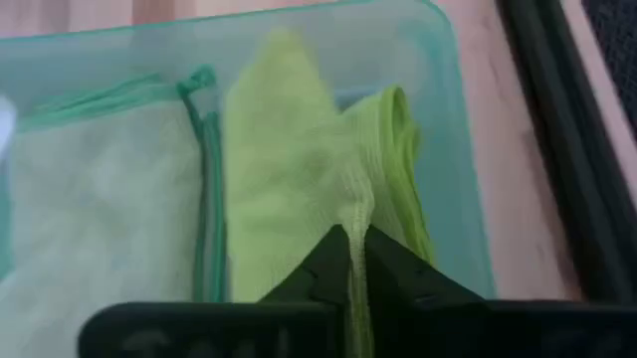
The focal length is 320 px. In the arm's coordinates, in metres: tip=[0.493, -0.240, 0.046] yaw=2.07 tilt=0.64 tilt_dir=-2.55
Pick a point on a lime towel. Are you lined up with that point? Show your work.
Lime towel: at (288, 189)
Where the gripper would land if lowered vertically: (350, 235)
Offset right in the picture ~ -0.022 m
Offset up in the picture ~ 0.016 m
Picture right, in the arm's axes = (cos(yaw), sin(yaw)) = (cos(2.07), sin(2.07)) = (-0.479, 0.878)
Picture up, in the arm's axes = (-sin(yaw), cos(yaw)) = (-0.878, -0.479)
Move = offset right * picture right + offset up * picture up = -0.022 * (-0.479, 0.878) + 0.016 * (-0.878, -0.479) = (-0.004, -0.027) m
Goal = tip + move = (0.493, -0.240) + (-0.004, -0.027) = (0.489, -0.267) m
Distance to move = sqrt((-0.004)**2 + (-0.027)**2) = 0.027 m
Lined up (within 0.02 m)? 0.027 >= 0.02, so no
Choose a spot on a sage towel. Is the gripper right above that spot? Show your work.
Sage towel: at (101, 219)
Where the gripper would land if lowered vertically: (350, 235)
Offset right in the picture ~ -0.108 m
Offset up in the picture ~ 0.010 m
Picture right, in the arm's axes = (cos(yaw), sin(yaw)) = (cos(2.07), sin(2.07)) = (-0.479, 0.878)
Picture up, in the arm's axes = (-sin(yaw), cos(yaw)) = (-0.878, -0.479)
Move = offset right * picture right + offset up * picture up = -0.108 * (-0.479, 0.878) + 0.010 * (-0.878, -0.479) = (0.043, -0.100) m
Goal = tip + move = (0.493, -0.240) + (0.043, -0.100) = (0.536, -0.340) m
Distance to move = sqrt(0.043**2 + (-0.100)**2) = 0.109 m
Lined up (within 0.02 m)? 0.109 >= 0.02, so no
